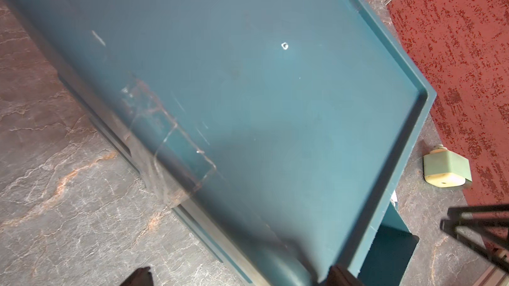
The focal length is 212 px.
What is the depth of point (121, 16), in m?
0.092
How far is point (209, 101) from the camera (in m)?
0.101
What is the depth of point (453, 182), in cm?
46.7
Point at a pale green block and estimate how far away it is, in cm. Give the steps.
Position in the image: (445, 169)
Edge pixels: (445, 147), (448, 187)
Apparent size = sqrt((448 - 445)^2 + (187 - 147)^2) = 40 px
Real size ≈ 8.6 cm
Distance from the camera = focal length * real size / apparent size = 212 * 8.6 / 40 = 45.6 cm
